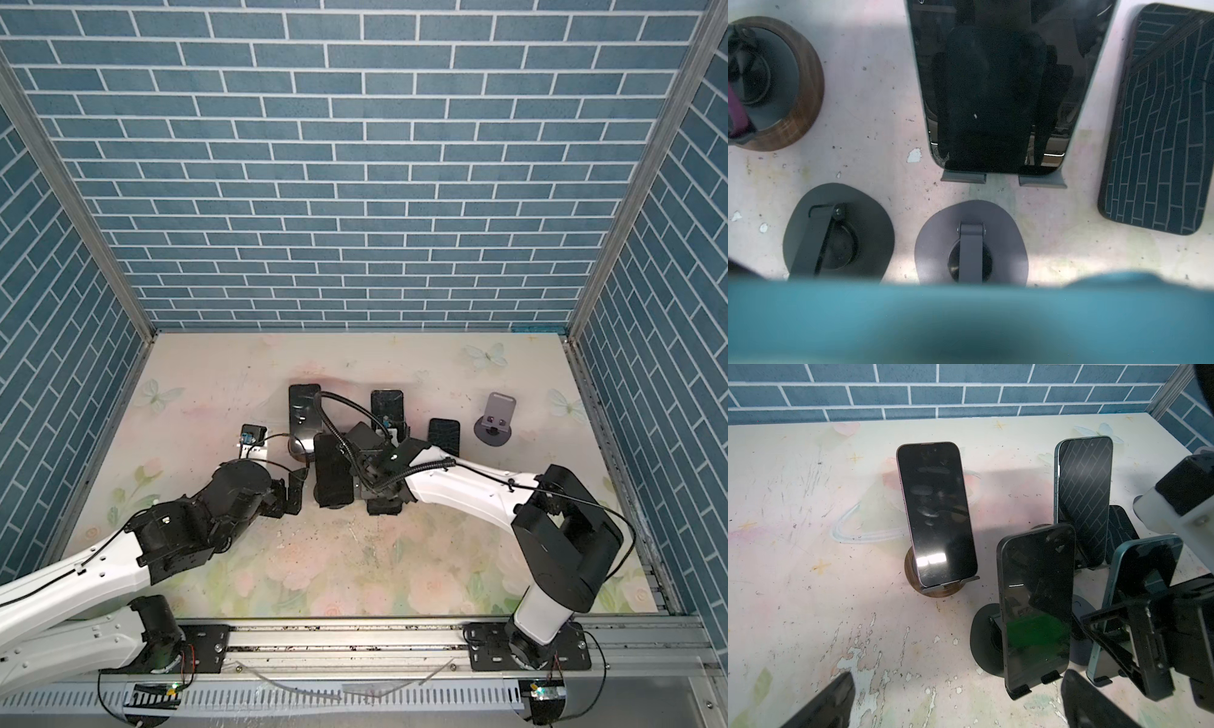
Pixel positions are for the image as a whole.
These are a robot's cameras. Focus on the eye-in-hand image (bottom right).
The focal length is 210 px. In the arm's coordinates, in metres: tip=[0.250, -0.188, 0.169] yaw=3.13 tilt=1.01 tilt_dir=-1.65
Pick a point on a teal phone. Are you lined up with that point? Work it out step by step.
Teal phone: at (1144, 561)
Going straight down, the gripper lands at: (937, 688)
Error right in the image ≈ 0.168 m
Error up in the image ≈ 0.085 m
Image right, in the arm's axes = (cos(yaw), sin(yaw)) = (cos(3.13), sin(3.13)) = (-1.000, 0.012)
Image up, in the arm's axes = (-sin(yaw), cos(yaw)) = (-0.012, -1.000)
Move = error right · image right + error up · image up = 0.168 · (-1.000, 0.012) + 0.085 · (-0.012, -1.000) = (-0.169, -0.083) m
Goal = tip + move = (0.250, -0.188) + (-0.169, -0.083) = (0.081, -0.271) m
Length of the move = √((-0.169)² + (-0.083)²) = 0.188 m
Lined up (within 0.02 m)? 0.188 ≥ 0.02, so no
